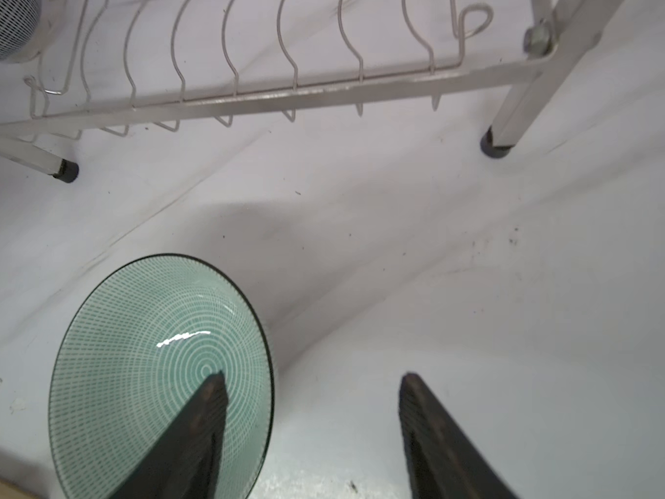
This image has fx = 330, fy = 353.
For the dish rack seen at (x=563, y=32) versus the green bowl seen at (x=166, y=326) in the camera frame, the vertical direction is up.
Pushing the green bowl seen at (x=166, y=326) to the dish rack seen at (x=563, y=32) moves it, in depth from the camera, closer
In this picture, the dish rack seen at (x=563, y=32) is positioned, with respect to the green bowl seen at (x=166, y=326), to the right.
